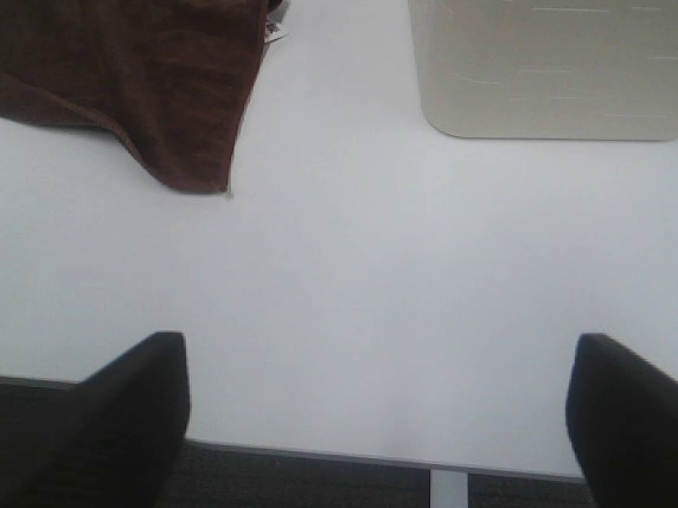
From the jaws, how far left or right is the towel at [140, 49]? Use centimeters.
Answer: left 18 cm
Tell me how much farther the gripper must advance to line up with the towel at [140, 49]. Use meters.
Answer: ~0.38 m
